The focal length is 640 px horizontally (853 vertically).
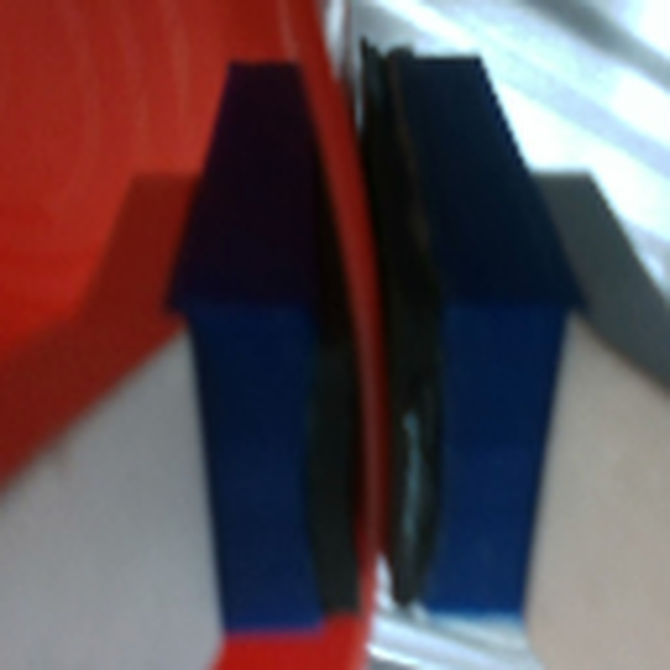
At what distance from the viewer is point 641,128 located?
0.658 feet

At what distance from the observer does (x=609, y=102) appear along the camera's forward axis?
19.8 cm

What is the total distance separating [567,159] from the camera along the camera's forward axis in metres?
0.202

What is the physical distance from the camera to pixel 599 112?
7.83 inches

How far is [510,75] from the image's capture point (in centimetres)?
19.5

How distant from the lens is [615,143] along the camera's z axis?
202 mm
